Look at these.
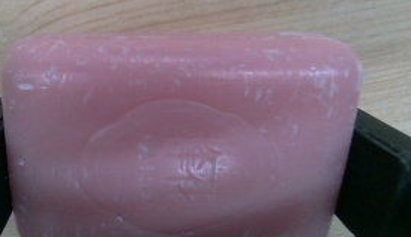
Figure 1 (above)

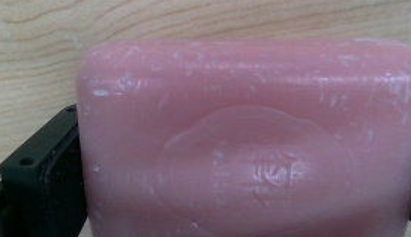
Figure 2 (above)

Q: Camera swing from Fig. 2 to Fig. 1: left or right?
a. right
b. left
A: a.
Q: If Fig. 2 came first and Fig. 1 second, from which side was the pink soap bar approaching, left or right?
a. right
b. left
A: a.
